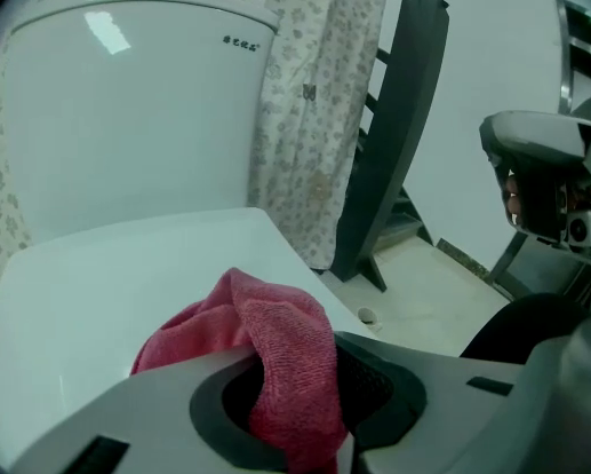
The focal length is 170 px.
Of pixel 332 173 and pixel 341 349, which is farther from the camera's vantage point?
pixel 332 173

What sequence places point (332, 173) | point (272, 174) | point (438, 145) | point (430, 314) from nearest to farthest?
point (272, 174) → point (332, 173) → point (430, 314) → point (438, 145)

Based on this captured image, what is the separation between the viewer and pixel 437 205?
1399 mm

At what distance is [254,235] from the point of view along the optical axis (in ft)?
0.675

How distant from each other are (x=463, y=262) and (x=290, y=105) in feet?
6.575

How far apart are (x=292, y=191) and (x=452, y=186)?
165.7 centimetres

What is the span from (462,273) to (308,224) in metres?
1.612

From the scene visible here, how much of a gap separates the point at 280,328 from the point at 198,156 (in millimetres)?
218

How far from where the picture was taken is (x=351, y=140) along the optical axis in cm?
63.6

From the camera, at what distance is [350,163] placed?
2.256 feet

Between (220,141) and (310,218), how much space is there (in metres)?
0.579

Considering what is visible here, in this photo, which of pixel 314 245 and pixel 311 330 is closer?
pixel 311 330

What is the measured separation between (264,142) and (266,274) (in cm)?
40.7

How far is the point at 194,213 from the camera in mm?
210

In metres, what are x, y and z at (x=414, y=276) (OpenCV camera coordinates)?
(0.831, 0.274, 1.033)

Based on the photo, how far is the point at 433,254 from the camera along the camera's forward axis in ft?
4.367

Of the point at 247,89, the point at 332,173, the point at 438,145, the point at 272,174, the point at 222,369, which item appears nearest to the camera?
the point at 222,369

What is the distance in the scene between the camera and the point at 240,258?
178 mm

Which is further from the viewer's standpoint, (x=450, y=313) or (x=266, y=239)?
(x=450, y=313)

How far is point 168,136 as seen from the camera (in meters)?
0.159

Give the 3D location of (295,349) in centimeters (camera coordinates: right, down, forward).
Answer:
(-0.1, 5.4, 7.3)

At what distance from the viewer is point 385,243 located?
118.8 centimetres

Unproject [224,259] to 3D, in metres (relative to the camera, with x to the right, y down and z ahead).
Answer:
(-0.074, 0.023, 0.172)
